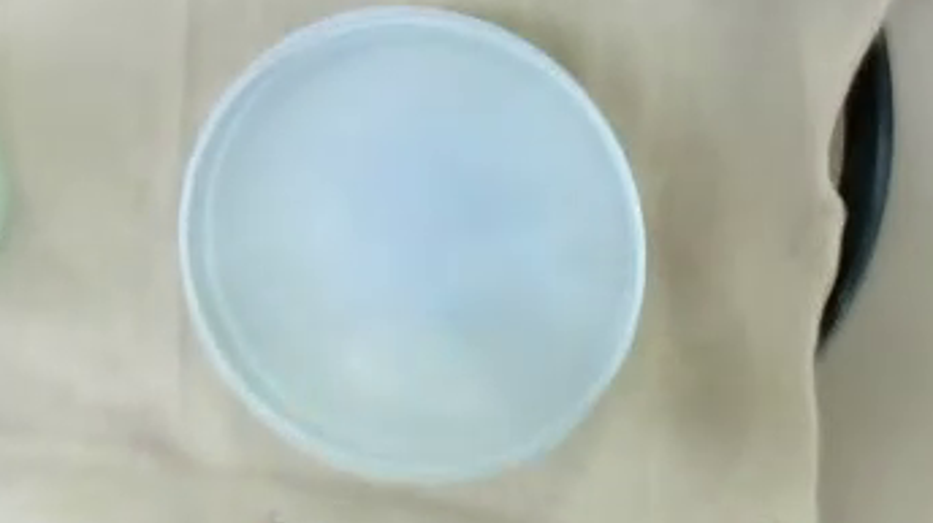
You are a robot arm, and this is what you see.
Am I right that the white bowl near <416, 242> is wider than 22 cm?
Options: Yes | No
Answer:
No
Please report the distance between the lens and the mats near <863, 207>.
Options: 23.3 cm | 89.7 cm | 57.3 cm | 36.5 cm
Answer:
23.3 cm
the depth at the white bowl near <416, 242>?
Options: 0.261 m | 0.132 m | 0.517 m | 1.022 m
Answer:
0.261 m
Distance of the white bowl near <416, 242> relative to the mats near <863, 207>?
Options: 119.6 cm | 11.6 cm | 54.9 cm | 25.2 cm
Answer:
11.6 cm
